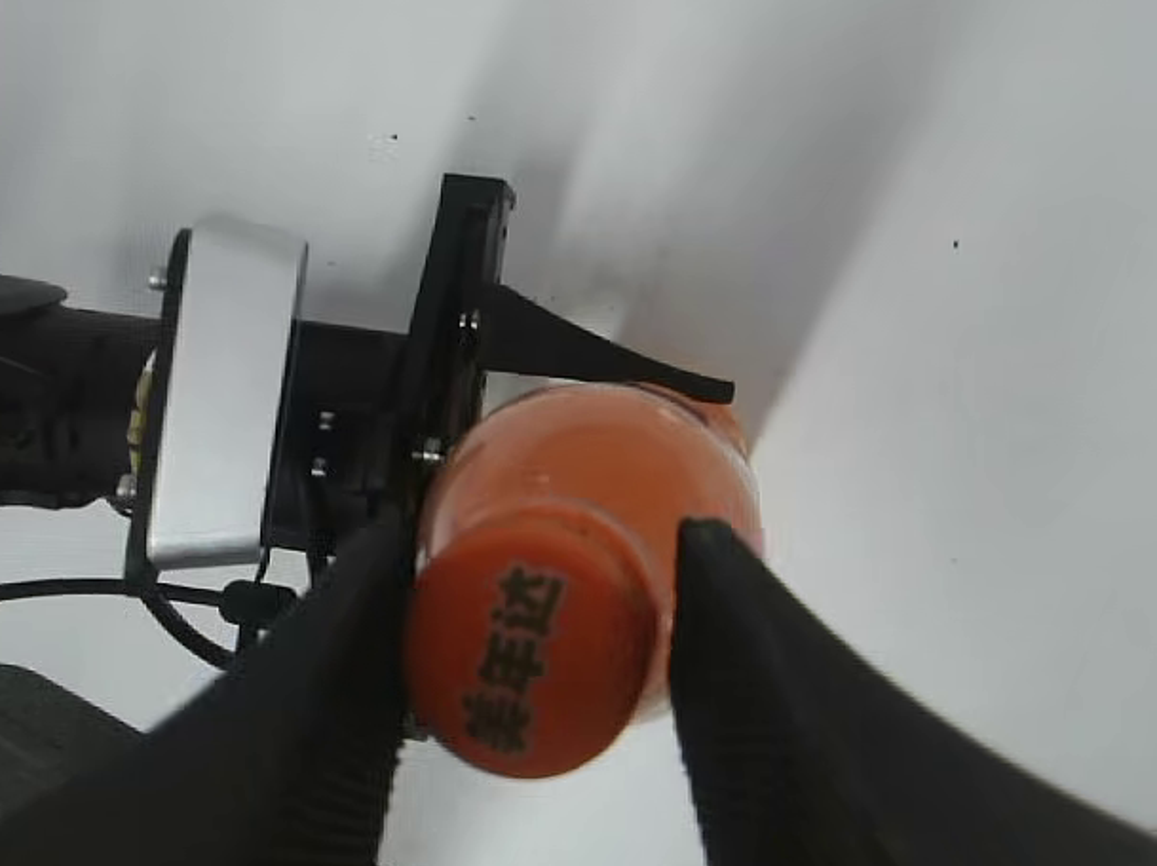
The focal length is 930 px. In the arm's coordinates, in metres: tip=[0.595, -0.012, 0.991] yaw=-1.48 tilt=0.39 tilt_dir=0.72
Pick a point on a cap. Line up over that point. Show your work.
Cap: pixel (534, 637)
Spot straight below the gripper: (544, 597)
Offset right in the image ≈ 0.002 m
Offset up in the image ≈ 0.001 m
Image right, in the arm's axes = (cos(yaw), sin(yaw)) = (cos(-1.48), sin(-1.48)) = (0.091, -0.996)
Image up, in the arm's axes = (-sin(yaw), cos(yaw)) = (0.996, 0.091)
Move = offset right · image right + offset up · image up = 0.002 · (0.091, -0.996) + 0.001 · (0.996, 0.091) = (0.001, -0.002) m
Target = tip + move = (0.595, -0.012) + (0.001, -0.002) = (0.596, -0.014) m
Length of the move = √(0.001² + (-0.002)²) = 0.002 m
Lined up to begin with (within 0.02 m)? 0.002 < 0.02, so yes
